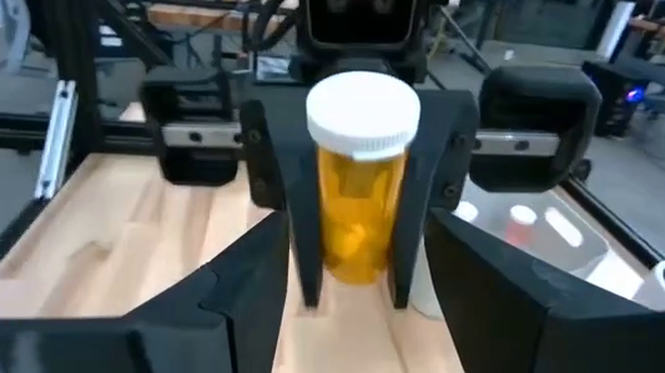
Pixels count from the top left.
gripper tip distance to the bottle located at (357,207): 1.0 centimetres
